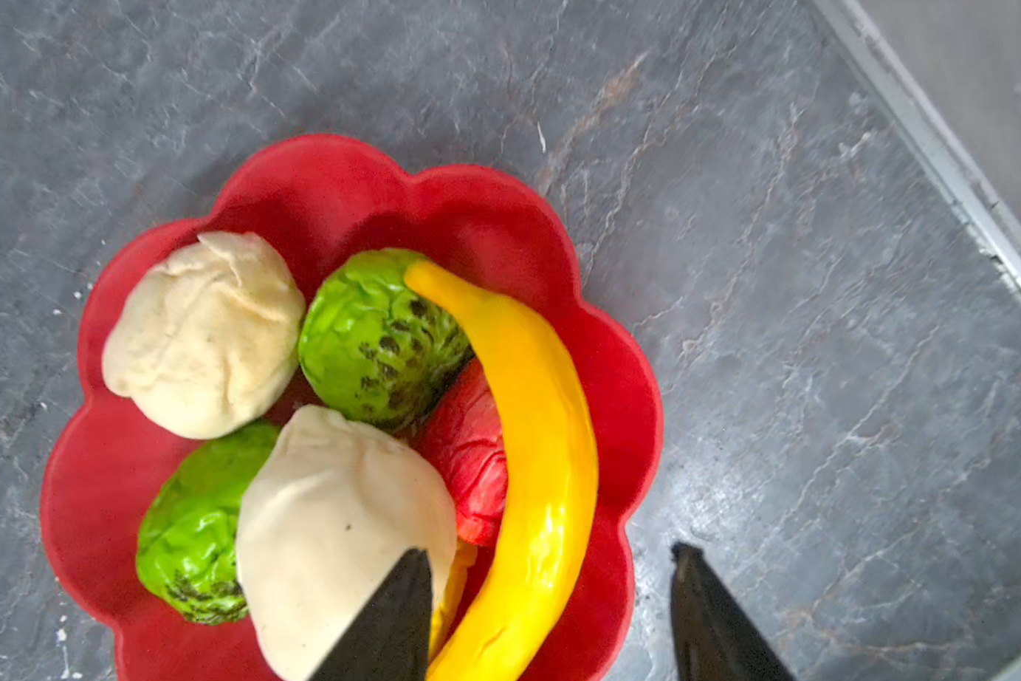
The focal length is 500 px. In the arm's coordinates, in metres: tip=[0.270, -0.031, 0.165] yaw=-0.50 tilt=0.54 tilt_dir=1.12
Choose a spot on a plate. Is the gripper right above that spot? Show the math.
Plate: pixel (336, 185)
Going straight down, the gripper lands at: (554, 475)
Offset right in the picture: about -0.099 m
Offset up in the picture: about 0.103 m
Picture right, in the arm's axes = (cos(yaw), sin(yaw)) = (cos(-0.50), sin(-0.50)) = (0.878, -0.479)
Picture up, in the arm's axes = (-sin(yaw), cos(yaw)) = (0.479, 0.878)
Move = offset right * picture right + offset up * picture up = -0.099 * (0.878, -0.479) + 0.103 * (0.479, 0.878) = (-0.038, 0.138) m
Target = tip + move = (0.270, -0.031) + (-0.038, 0.138) = (0.232, 0.107) m
Length of the move = sqrt((-0.038)^2 + 0.138^2) = 0.143 m
Lined up (within 0.02 m)? 0.143 >= 0.02, so no
